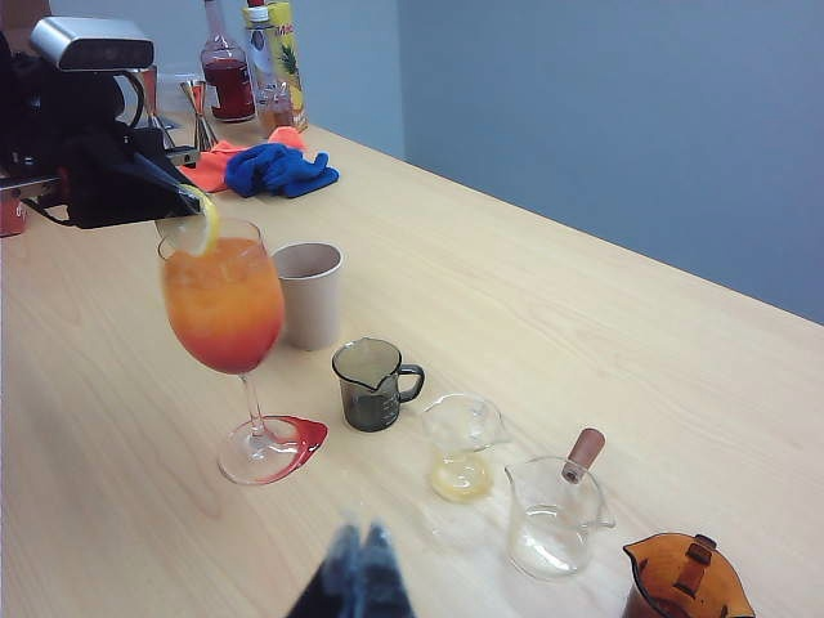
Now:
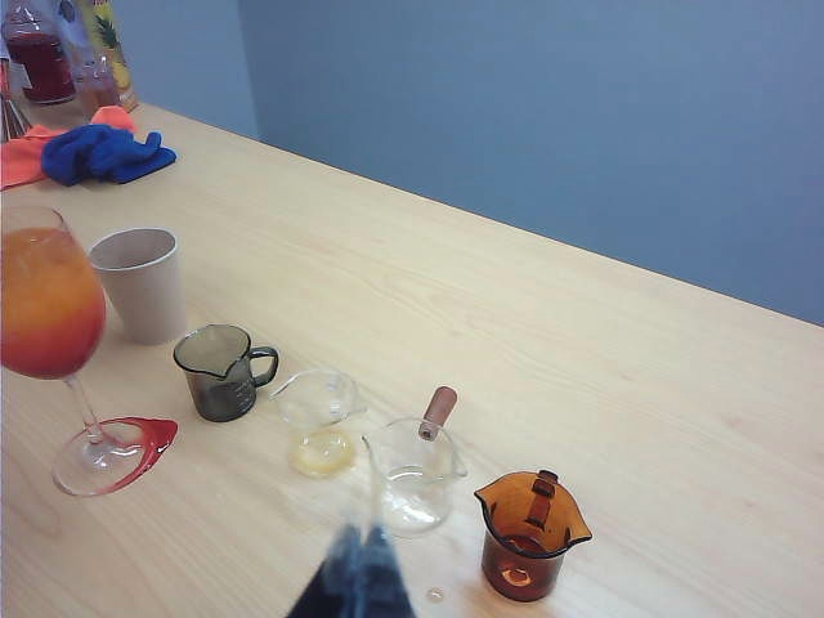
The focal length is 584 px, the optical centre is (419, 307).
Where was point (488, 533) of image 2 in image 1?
[637, 594]
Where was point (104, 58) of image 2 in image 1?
[285, 83]
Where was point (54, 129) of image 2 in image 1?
[236, 145]
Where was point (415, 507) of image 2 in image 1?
[549, 549]
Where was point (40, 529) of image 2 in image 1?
[203, 509]
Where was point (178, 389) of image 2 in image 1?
[330, 395]
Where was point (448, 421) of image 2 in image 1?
[593, 465]
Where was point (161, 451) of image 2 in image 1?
[312, 451]
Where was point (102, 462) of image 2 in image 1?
[260, 455]
